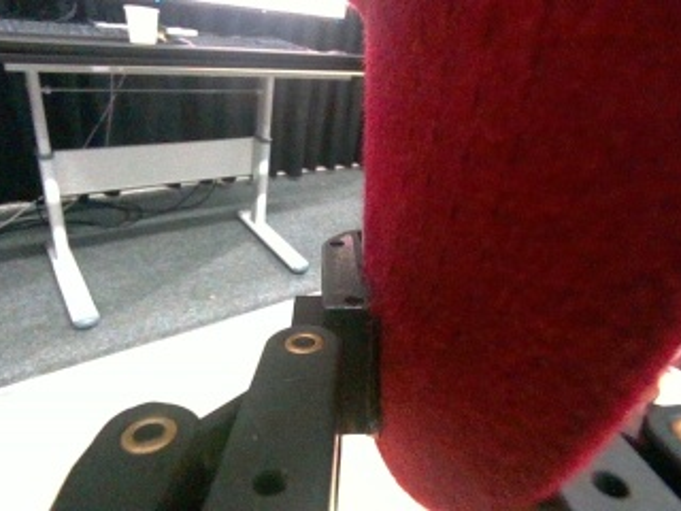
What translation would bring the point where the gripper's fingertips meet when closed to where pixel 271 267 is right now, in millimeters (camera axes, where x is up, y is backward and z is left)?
(-37, -1648, 272)

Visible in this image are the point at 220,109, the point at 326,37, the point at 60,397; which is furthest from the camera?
the point at 220,109

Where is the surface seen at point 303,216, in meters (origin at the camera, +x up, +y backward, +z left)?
(0.185, -2.166, 0.176)

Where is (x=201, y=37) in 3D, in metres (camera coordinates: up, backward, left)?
(0.621, -1.302, 0.397)

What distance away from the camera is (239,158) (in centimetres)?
180.7

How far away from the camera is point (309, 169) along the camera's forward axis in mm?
2582

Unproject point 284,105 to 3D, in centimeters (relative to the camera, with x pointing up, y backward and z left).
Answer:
(72.5, -222.6, 27.3)

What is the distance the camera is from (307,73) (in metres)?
1.218

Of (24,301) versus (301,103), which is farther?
(301,103)

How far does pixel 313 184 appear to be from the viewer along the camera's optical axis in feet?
8.305

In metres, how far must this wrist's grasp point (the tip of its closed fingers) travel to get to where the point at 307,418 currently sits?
0.057

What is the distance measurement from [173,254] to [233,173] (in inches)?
15.46

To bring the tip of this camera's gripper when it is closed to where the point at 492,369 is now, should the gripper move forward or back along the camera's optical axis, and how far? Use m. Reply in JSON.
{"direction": "back", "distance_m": 0.055}

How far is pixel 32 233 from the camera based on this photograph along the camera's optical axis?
170.8cm

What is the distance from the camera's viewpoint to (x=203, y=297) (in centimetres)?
153.6

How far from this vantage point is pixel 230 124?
6.939 ft

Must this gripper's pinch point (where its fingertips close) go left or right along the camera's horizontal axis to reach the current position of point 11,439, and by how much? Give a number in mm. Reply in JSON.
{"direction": "left", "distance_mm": 262}

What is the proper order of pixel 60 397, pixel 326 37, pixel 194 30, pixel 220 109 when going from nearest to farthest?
pixel 60 397 < pixel 194 30 < pixel 326 37 < pixel 220 109

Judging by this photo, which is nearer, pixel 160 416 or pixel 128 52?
pixel 160 416

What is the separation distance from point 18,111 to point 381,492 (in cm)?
189.2

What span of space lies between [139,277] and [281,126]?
108.4 centimetres

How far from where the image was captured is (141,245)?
5.741ft

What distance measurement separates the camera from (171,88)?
1814 mm

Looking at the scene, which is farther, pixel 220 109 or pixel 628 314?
pixel 220 109

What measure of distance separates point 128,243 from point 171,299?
1.306 feet

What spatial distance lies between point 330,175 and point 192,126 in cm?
90.7

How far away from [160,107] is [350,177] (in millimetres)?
1163
